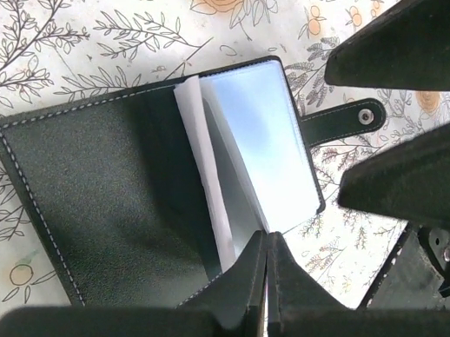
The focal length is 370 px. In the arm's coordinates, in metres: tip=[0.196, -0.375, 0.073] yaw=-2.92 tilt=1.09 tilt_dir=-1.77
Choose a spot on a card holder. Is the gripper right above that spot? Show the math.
Card holder: at (96, 155)
Where the gripper would land: (199, 231)
Error right in the picture ≈ -0.052 m
Error up in the picture ≈ 0.034 m
Picture right, in the arm's axes = (cos(yaw), sin(yaw)) = (cos(-2.92), sin(-2.92)) = (-0.976, -0.220)
Picture up, in the arm's axes = (-sin(yaw), cos(yaw)) = (0.220, -0.976)
Move = error right × picture right + error up × picture up = -0.052 × (-0.976, -0.220) + 0.034 × (0.220, -0.976) = (0.058, -0.022) m
Goal = tip + move = (0.196, -0.375) + (0.058, -0.022) = (0.254, -0.397) m
Distance to move = √(0.058² + (-0.022)²) = 0.062 m
Lined up (within 0.02 m)? 0.062 ≥ 0.02, so no
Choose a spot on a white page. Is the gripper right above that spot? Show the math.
White page: at (188, 98)
Where the gripper would land: (199, 231)
Error right in the picture ≈ -0.013 m
Error up in the picture ≈ 0.064 m
Picture right, in the arm's axes = (cos(yaw), sin(yaw)) = (cos(-2.92), sin(-2.92)) = (-0.976, -0.220)
Picture up, in the arm's axes = (-sin(yaw), cos(yaw)) = (0.220, -0.976)
Move = error right × picture right + error up × picture up = -0.013 × (-0.976, -0.220) + 0.064 × (0.220, -0.976) = (0.027, -0.060) m
Goal = tip + move = (0.196, -0.375) + (0.027, -0.060) = (0.223, -0.435) m
Distance to move = √(0.027² + (-0.060)²) = 0.066 m
Lined up (within 0.02 m)? 0.066 ≥ 0.02, so no
